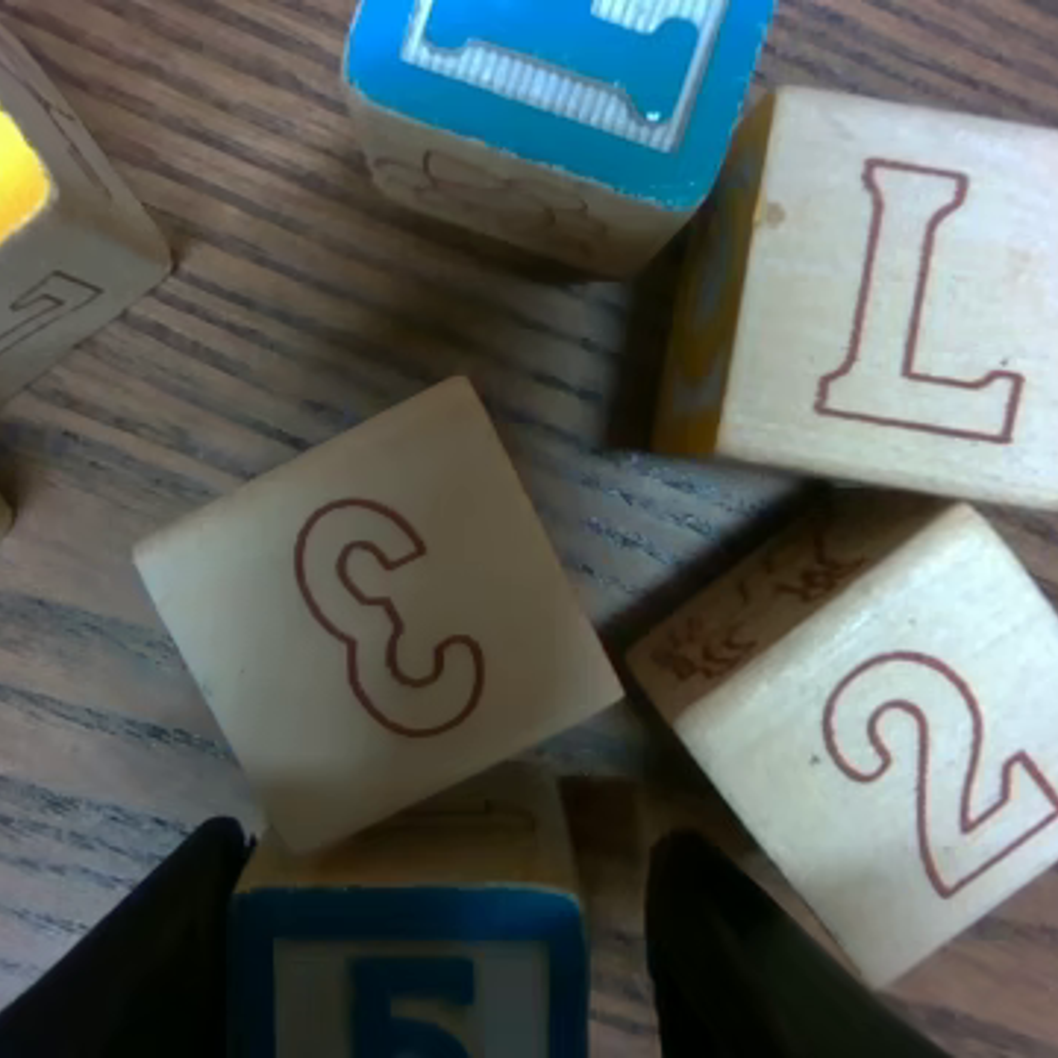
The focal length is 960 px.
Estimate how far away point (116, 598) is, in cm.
10.6
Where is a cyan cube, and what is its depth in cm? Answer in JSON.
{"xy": [548, 107], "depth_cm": 7.2}
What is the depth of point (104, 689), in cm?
10.7
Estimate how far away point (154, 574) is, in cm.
7.5
